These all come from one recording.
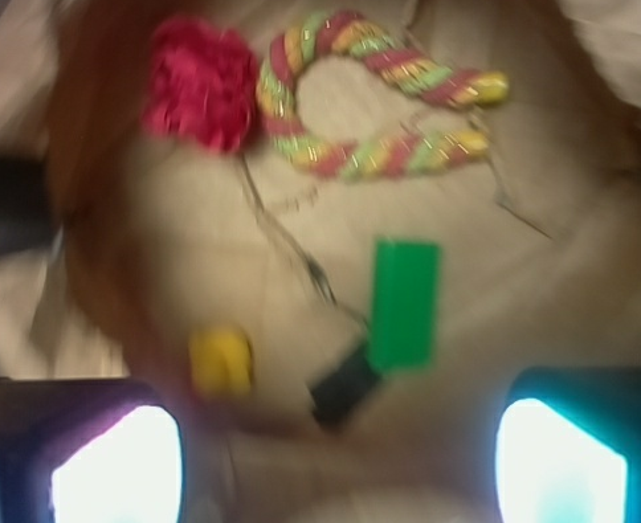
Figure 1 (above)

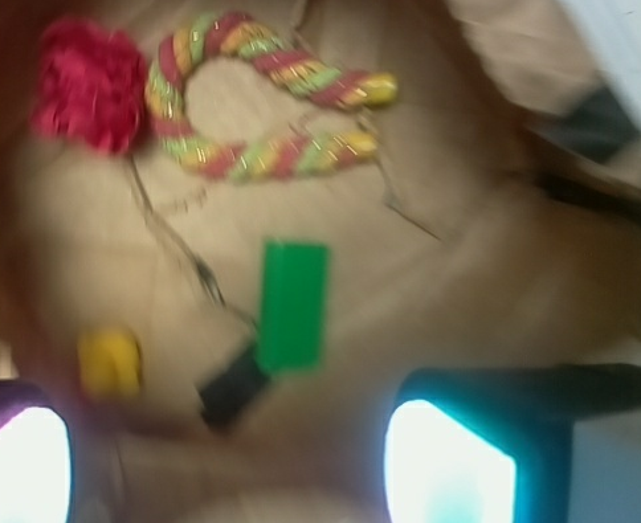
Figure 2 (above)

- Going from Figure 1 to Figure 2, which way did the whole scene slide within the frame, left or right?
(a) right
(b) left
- b
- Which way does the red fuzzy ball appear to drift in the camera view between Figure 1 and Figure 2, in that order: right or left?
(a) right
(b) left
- b
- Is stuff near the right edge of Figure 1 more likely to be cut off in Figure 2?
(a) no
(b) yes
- a
